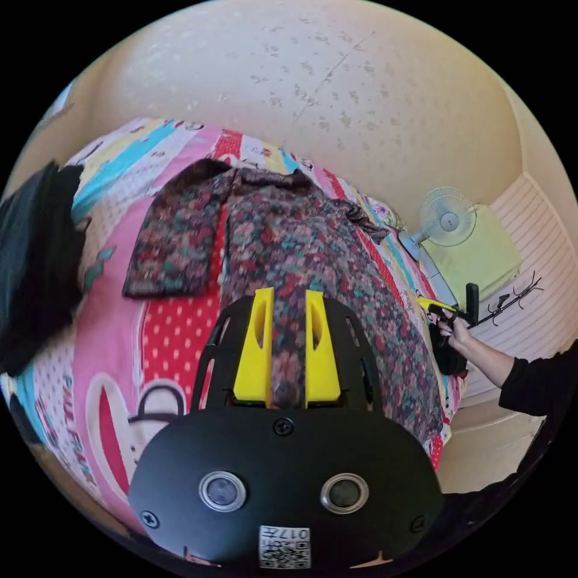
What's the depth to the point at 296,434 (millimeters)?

44

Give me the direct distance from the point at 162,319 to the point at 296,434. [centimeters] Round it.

25

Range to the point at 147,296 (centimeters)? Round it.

20

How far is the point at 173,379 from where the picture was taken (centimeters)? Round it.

18

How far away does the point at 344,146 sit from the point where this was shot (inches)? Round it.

32

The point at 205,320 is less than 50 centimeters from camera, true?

yes

